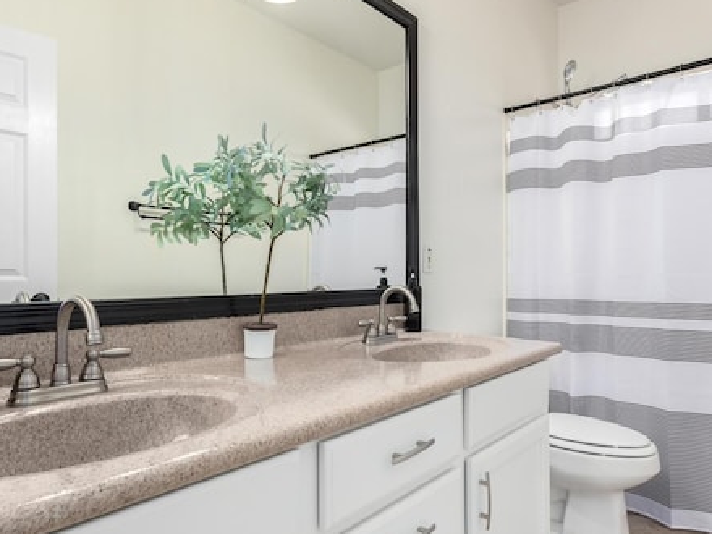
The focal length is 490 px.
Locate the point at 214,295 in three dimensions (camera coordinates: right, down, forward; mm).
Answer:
(-365, 75, 1260)

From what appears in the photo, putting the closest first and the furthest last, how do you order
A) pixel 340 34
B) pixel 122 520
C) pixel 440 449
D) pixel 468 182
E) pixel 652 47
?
1. pixel 122 520
2. pixel 440 449
3. pixel 340 34
4. pixel 468 182
5. pixel 652 47

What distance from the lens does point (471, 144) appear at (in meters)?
2.19

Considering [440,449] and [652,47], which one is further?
[652,47]

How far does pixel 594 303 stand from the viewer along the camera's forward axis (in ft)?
7.01

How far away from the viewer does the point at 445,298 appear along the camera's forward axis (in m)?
2.00

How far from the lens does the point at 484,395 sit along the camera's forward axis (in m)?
1.16

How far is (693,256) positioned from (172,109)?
193 cm

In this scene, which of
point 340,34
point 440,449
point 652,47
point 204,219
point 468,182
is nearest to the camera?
point 440,449

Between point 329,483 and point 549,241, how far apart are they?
183 centimetres

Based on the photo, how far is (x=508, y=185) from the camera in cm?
239

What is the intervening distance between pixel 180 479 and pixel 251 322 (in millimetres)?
762

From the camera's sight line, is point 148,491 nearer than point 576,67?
Yes

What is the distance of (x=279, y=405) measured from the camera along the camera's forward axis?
0.79m

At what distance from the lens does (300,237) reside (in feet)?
4.85

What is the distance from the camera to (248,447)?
0.62 m

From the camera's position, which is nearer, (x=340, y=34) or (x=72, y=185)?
(x=72, y=185)

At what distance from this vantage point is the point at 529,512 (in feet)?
4.47

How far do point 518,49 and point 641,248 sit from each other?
123cm

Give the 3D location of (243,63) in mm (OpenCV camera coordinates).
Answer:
(-308, -554, 1360)

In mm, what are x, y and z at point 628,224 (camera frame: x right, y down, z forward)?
(1149, -178, 2058)

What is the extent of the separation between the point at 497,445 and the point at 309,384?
57 cm

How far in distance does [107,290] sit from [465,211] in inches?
59.0
